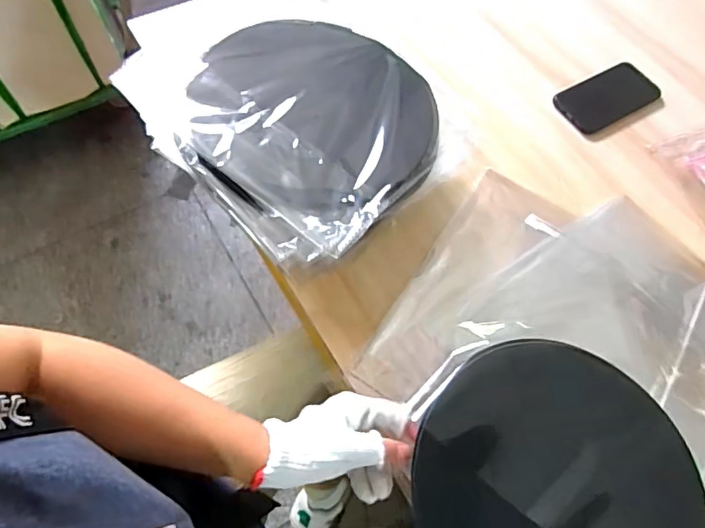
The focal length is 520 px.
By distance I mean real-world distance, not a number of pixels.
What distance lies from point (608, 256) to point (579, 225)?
0.05 metres

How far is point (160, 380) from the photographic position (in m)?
0.41

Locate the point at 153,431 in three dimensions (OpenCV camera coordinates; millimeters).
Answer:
(-150, 126, 393)

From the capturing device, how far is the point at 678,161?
0.69m

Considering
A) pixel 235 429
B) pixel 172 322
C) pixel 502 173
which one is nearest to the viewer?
pixel 235 429

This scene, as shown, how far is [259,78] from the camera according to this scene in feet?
1.74

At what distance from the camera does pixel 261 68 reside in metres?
0.54

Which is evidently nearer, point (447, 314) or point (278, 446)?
point (278, 446)

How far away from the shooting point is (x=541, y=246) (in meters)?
0.62

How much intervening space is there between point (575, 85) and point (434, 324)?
0.42 metres

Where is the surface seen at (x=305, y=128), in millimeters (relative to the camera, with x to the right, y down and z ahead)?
(-46, -133, 514)

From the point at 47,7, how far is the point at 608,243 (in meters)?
1.34

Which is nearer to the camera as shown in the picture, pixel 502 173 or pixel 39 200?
pixel 502 173

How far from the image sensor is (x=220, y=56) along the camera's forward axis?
1.776ft

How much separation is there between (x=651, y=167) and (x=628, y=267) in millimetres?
165

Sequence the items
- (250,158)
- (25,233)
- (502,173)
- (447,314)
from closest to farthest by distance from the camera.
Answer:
(250,158), (447,314), (502,173), (25,233)

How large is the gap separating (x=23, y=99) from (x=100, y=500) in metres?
1.46

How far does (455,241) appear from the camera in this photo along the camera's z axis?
61.7 cm

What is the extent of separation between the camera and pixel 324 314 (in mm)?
565

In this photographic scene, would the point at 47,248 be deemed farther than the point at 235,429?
Yes

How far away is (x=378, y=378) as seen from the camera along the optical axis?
1.773 feet

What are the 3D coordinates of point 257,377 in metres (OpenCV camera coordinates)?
(-0.108, 0.130, 0.597)

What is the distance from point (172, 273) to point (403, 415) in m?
1.15
